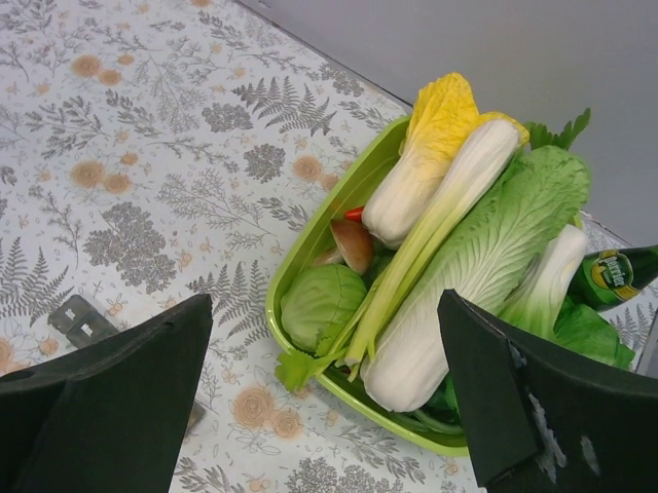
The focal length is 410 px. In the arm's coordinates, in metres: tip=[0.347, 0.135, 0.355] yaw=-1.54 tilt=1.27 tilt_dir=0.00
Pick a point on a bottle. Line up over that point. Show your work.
Bottle: pixel (611, 276)
Going straight down, the gripper lands at: (299, 372)
Gap right in the picture ~ 0.322 m
Gap up in the picture ~ 0.098 m
Picture right, in the arm's axes = (cos(yaw), sin(yaw)) = (cos(-1.54), sin(-1.54)) = (0.031, -1.000)
Picture up, in the arm's axes = (-sin(yaw), cos(yaw)) = (1.000, 0.031)
Move = gap right * picture right + gap up * picture up = 0.322 * (0.031, -1.000) + 0.098 * (1.000, 0.031) = (0.108, -0.319) m
Goal = tip + move = (0.347, 0.135) + (0.108, -0.319) = (0.455, -0.184) m
Length of the move = sqrt(0.108**2 + (-0.319)**2) = 0.337 m
Lined up before the move (within 0.02 m)? 0.337 >= 0.02, so no
